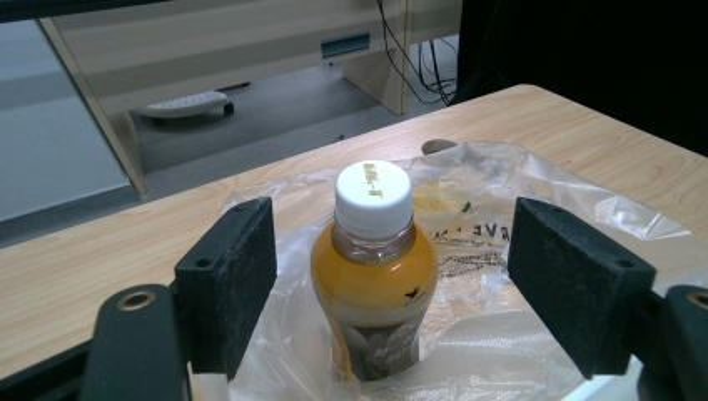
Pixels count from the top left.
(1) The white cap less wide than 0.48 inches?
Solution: No.
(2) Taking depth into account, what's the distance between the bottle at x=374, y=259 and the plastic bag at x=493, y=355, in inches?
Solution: 2.6 inches.
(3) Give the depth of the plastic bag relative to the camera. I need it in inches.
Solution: 6.0 inches.
